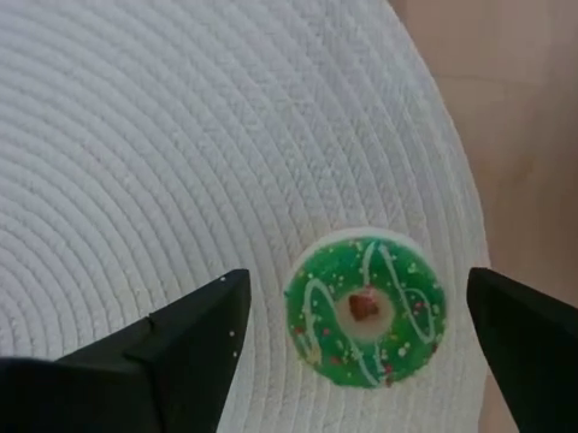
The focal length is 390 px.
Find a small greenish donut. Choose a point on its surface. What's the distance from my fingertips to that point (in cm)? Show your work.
Where the fingertips would meet: at (362, 289), depth ≈ 11.0 cm
Small greenish donut: at (365, 292), depth ≈ 10.8 cm
Forward = object depth − fingertip depth = 10.8 − 11.0 = -0.2 cm
Right of the fingertips ≈ 0.1 cm
Down from the fingertips ≈ 0.1 cm
Total distance = √(forward² + right² + down²) = √((-0.2)² + 0.1² + 0.1²) = 0.2 cm
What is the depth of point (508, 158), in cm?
12.0
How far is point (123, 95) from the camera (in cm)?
12.0
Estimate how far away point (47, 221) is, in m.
0.128
